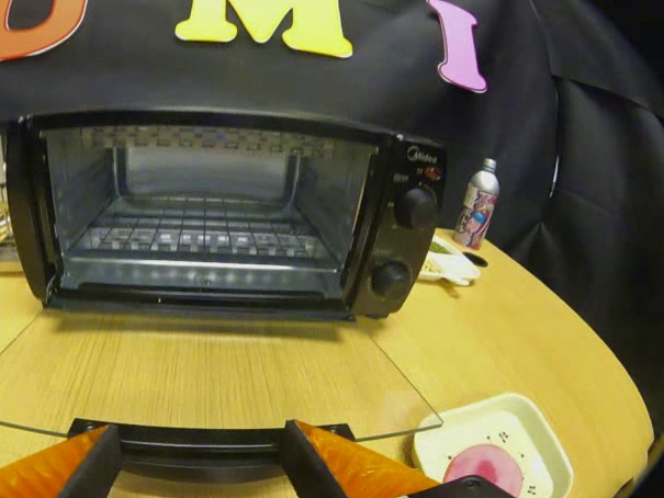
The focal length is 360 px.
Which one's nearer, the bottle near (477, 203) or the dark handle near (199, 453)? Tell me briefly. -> Going with the dark handle.
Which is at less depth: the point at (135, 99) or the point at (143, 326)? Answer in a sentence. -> It looks like the point at (143, 326) is nearer.
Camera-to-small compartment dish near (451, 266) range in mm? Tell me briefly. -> 476 mm or so.
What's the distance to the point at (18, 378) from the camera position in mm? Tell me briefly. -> Close to 150 mm.
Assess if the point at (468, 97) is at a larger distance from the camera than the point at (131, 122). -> Yes.
